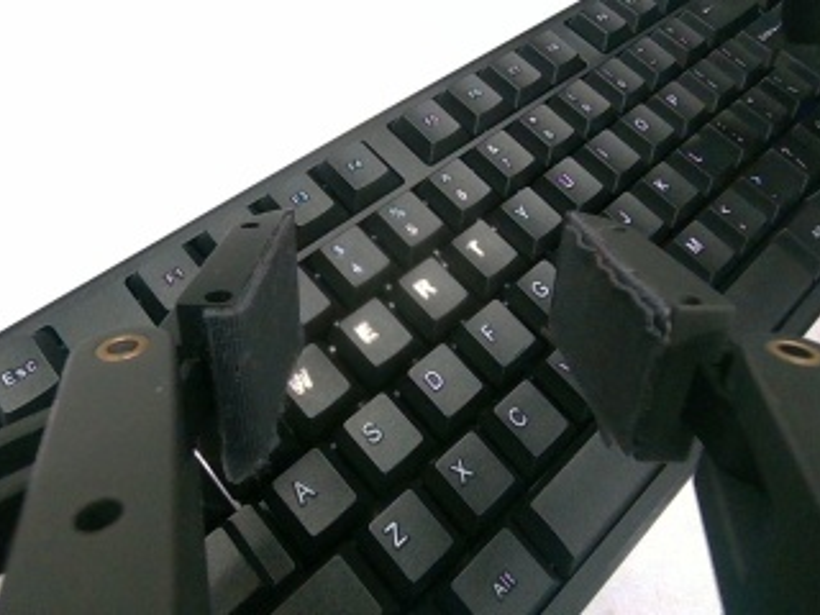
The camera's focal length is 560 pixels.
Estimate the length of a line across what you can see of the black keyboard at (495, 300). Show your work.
Actual span ≈ 13.2 cm
Edge pixels: (387, 111), (635, 542)
Apparent span = √((635 - 387)² + (542 - 111)²) = 497 px
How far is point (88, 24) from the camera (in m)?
0.197
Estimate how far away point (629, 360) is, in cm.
8.6
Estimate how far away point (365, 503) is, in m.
0.116
